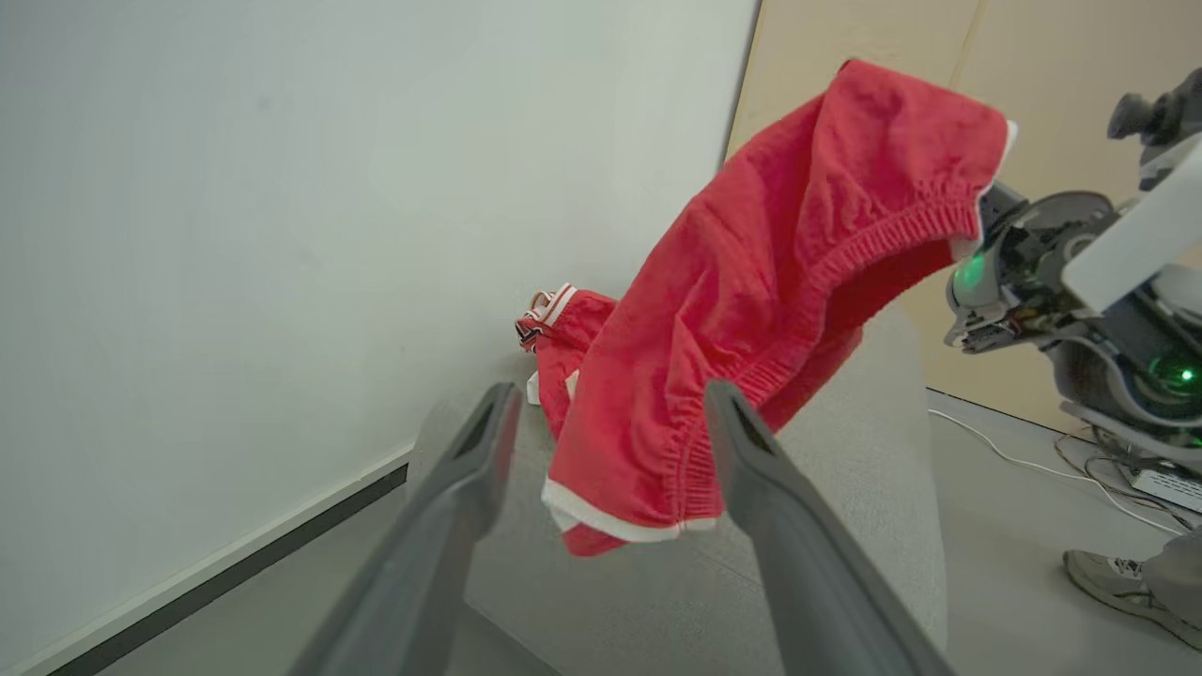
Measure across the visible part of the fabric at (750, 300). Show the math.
Physical size ≈ 10.2 cm
Edges: (671, 227), (831, 375)
Size in pixels = sqrt((831 - 671)^2 + (375 - 227)^2) = 218 px
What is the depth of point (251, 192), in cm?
47.2
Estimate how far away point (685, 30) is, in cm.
107.5
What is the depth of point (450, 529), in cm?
7.2
